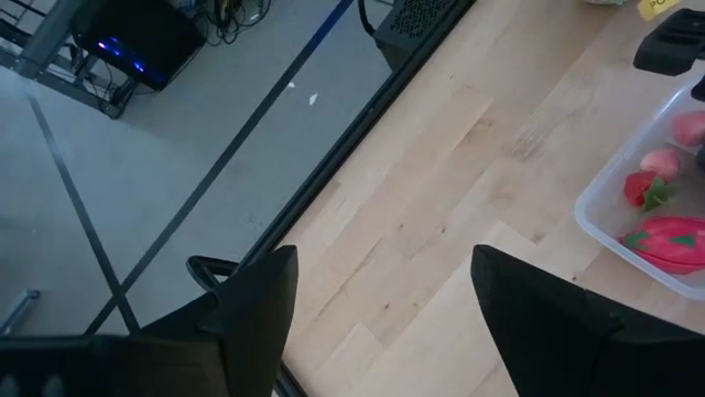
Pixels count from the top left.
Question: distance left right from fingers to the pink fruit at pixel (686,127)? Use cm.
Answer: 29.3 centimetres to the right.

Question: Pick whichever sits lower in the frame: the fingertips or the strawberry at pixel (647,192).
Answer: The fingertips.

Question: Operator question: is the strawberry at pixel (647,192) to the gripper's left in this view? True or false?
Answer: False.

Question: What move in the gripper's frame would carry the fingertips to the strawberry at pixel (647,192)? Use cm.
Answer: 24.8 centimetres to the right, then 4.4 centimetres down, then 20.1 centimetres forward.

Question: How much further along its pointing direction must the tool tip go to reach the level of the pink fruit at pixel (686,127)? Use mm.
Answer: Roughly 233 millimetres.

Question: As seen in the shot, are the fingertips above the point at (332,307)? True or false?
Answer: True.

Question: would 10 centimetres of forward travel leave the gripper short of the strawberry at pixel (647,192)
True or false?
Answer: True.

